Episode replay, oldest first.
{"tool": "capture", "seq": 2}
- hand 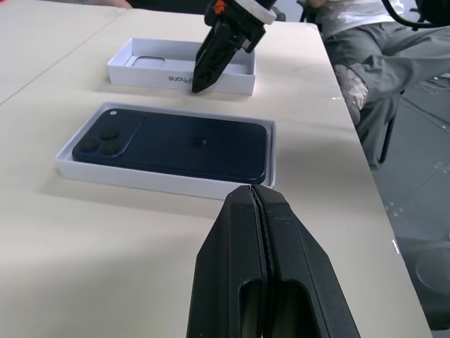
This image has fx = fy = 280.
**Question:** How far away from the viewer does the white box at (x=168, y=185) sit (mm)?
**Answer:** 205 millimeters

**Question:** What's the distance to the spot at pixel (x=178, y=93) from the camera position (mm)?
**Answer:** 318 millimeters

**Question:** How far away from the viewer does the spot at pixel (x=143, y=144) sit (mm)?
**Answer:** 220 millimeters

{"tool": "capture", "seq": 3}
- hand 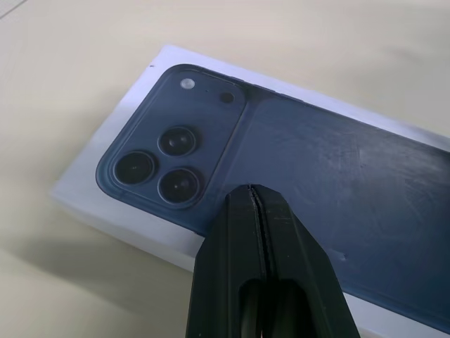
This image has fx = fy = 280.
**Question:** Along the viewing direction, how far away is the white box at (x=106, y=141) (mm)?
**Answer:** 105 millimeters

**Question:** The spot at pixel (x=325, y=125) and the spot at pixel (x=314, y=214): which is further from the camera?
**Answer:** The spot at pixel (x=325, y=125)

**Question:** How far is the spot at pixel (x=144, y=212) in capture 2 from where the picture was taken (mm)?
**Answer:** 192 millimeters

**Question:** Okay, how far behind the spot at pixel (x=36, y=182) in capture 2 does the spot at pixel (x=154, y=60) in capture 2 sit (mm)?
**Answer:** 166 millimeters

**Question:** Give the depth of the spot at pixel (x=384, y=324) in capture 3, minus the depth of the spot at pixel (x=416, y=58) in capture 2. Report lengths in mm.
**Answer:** -797 millimeters

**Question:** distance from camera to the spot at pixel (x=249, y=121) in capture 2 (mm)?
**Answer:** 257 millimeters

